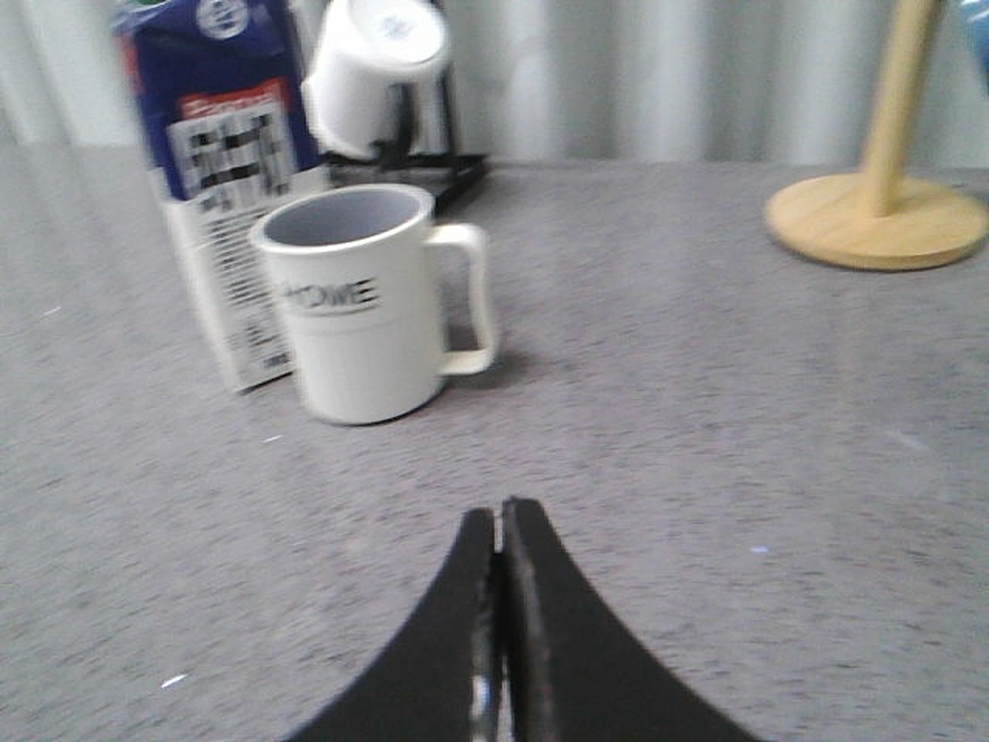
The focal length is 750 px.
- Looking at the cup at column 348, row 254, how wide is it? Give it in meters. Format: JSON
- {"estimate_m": 0.100}
